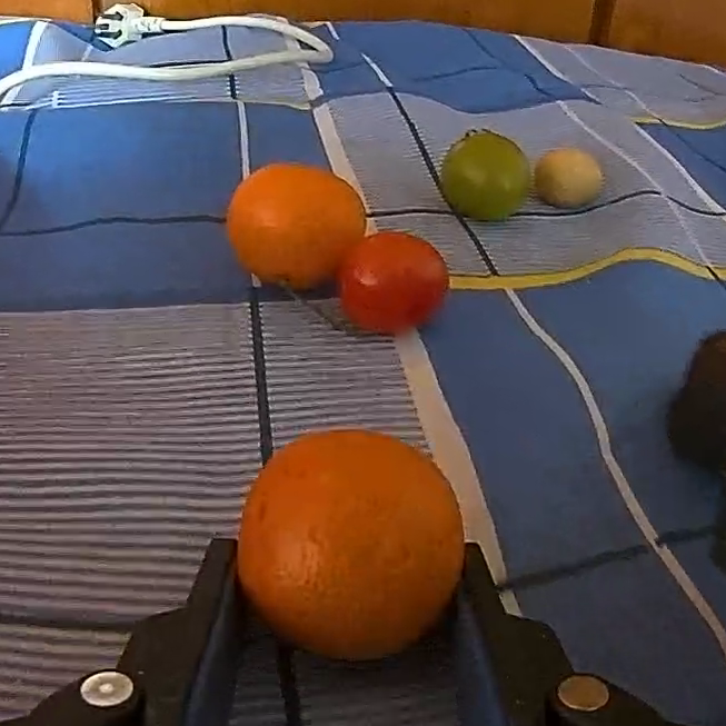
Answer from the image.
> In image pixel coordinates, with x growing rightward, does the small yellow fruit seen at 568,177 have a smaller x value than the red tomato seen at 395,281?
no
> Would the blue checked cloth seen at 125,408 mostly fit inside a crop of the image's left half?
yes
